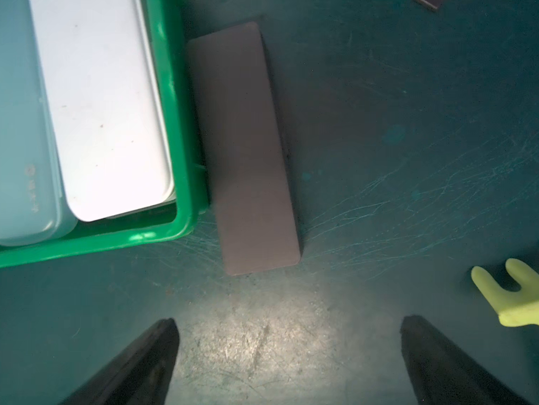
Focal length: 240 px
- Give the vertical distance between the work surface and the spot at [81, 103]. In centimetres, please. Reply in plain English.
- Its height is 5.6 cm.
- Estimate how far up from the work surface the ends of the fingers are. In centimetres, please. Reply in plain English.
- The tips are 12.7 cm up.
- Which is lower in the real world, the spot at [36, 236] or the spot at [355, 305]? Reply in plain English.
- It's the spot at [355, 305].
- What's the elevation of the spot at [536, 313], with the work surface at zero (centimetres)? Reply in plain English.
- It's 3.2 cm up.
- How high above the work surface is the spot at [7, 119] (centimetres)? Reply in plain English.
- Its height is 4.5 cm.
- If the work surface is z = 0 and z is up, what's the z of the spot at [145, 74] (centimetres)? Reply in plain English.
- Its height is 5.6 cm.
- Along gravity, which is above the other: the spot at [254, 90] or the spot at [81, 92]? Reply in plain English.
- The spot at [81, 92] is higher.
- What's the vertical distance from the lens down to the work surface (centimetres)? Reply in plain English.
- The camera is at 22.2 cm.
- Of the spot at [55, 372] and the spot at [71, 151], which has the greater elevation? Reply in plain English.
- The spot at [71, 151] is higher.
